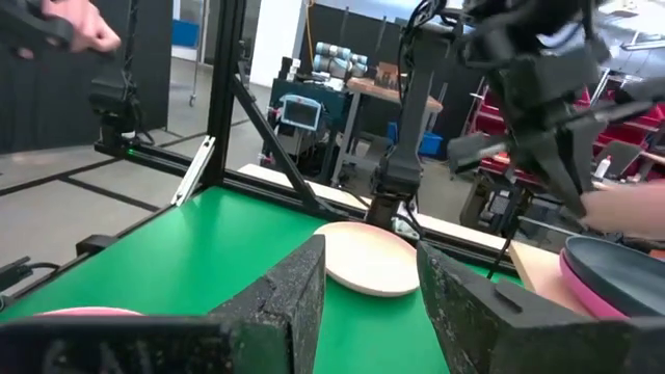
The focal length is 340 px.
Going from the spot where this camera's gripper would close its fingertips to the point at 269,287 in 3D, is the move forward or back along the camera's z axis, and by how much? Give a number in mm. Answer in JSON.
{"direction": "back", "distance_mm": 39}

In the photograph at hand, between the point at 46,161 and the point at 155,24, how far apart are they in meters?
1.479

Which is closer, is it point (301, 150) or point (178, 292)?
point (178, 292)

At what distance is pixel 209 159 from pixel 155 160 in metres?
0.149

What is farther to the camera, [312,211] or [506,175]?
[506,175]

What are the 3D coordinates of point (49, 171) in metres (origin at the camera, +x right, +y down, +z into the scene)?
(-1.782, -0.103, 2.079)

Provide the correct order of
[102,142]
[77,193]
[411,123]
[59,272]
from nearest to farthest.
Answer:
[59,272] < [411,123] < [102,142] < [77,193]

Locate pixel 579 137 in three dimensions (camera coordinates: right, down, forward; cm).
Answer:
(21.5, -4.5, 29.4)

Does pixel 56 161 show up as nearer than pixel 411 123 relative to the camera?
No

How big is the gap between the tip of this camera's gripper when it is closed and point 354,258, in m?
0.452

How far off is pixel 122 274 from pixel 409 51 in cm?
55.7

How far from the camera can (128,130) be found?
718mm

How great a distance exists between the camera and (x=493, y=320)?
62 millimetres

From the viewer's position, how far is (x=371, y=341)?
1.324ft

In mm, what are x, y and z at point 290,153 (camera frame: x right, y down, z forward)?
(-356, -283, 2705)

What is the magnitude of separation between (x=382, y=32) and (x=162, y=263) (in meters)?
3.512

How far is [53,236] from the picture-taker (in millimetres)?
1566

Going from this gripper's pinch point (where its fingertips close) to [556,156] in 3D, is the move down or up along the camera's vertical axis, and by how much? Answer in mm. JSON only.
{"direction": "up", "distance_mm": 48}

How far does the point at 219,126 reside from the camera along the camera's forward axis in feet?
2.096

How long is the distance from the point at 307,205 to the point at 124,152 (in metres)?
0.413

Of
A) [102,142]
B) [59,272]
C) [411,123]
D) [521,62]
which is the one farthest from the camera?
[102,142]

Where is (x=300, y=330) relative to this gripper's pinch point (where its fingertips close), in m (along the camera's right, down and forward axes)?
(-0.018, 0.011, -0.039)

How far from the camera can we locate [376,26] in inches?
135.40

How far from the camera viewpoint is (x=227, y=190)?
675 mm

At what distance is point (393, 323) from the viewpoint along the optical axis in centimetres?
44.0

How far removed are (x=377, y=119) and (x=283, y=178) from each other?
2.653 m

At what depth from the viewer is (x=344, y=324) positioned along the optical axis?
41.9 cm
